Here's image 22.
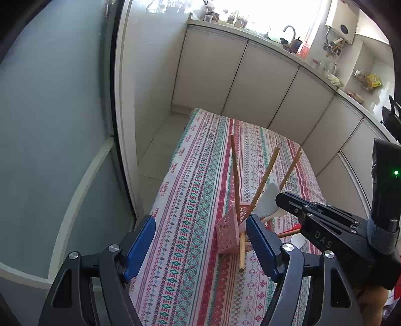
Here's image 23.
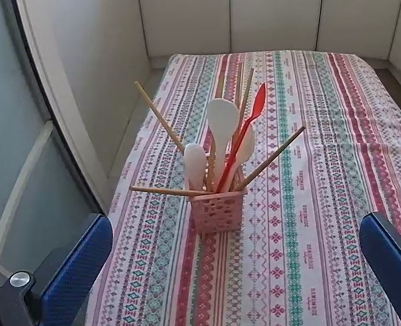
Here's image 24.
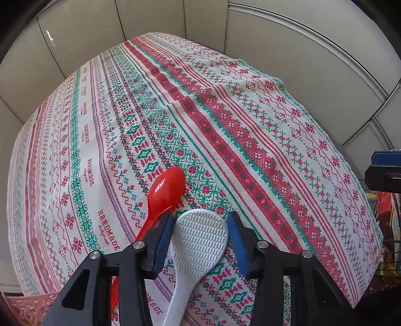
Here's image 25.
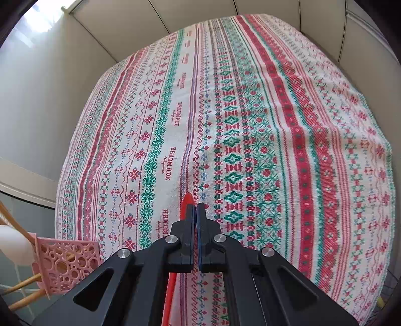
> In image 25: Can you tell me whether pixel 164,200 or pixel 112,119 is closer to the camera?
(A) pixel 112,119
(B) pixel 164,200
B
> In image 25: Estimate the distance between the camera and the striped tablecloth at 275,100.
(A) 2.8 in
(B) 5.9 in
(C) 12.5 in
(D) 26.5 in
B
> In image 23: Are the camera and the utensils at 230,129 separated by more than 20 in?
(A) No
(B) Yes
A
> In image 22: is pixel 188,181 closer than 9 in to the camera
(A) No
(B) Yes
A
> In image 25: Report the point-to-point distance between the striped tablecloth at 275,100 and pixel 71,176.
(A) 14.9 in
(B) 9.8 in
A
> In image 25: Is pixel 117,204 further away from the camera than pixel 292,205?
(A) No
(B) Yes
B
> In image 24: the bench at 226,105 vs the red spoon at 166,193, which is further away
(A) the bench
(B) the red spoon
A
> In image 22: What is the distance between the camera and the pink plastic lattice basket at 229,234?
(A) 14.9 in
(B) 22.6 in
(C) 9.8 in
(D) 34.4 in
C
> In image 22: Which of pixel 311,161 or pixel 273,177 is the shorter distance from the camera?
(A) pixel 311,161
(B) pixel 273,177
B
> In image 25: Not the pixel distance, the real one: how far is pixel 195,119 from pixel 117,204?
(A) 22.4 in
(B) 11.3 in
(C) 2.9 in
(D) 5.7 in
D
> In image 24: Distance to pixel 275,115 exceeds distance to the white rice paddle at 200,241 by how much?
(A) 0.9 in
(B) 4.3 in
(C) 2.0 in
C
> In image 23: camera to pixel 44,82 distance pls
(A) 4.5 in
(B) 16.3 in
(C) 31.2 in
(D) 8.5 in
B
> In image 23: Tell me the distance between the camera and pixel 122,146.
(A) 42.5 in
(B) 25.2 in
A
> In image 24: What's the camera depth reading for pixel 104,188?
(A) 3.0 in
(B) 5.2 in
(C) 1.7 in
B
